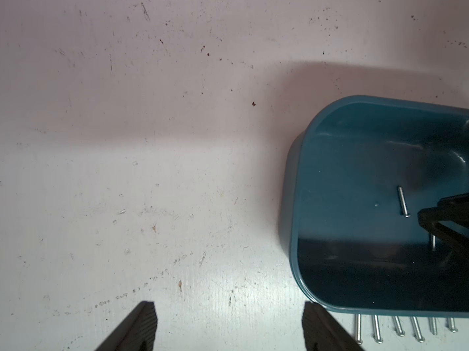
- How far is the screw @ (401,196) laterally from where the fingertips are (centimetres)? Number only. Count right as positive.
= 19
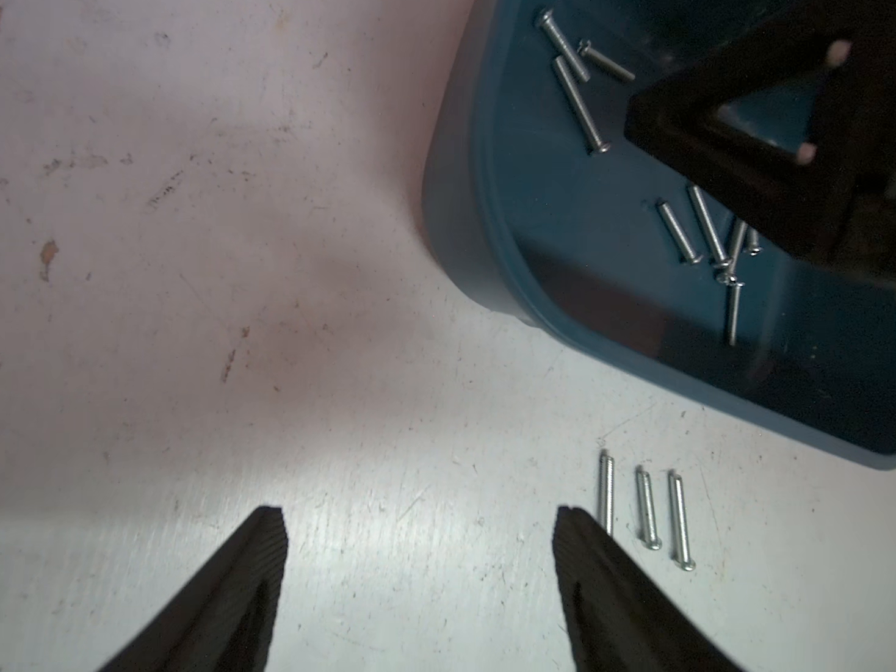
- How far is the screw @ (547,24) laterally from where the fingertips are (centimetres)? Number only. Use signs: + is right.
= 6
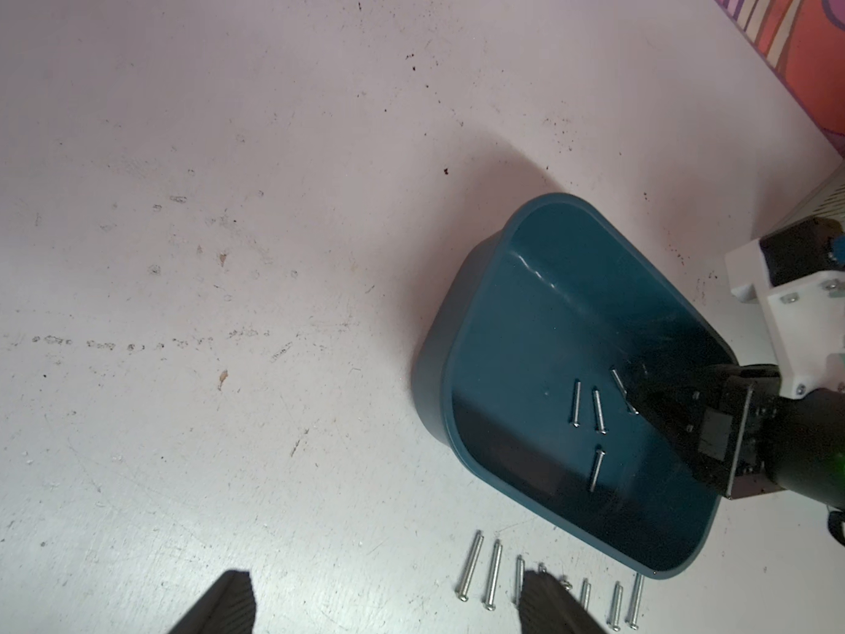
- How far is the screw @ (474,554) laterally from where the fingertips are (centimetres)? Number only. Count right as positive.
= 7
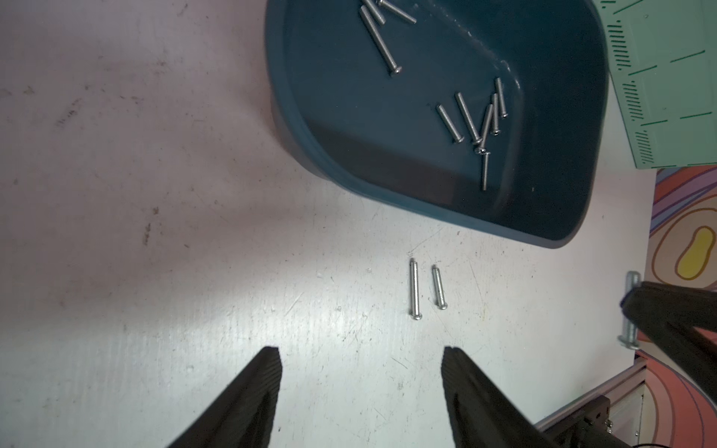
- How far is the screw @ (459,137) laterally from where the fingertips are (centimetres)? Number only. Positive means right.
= 8
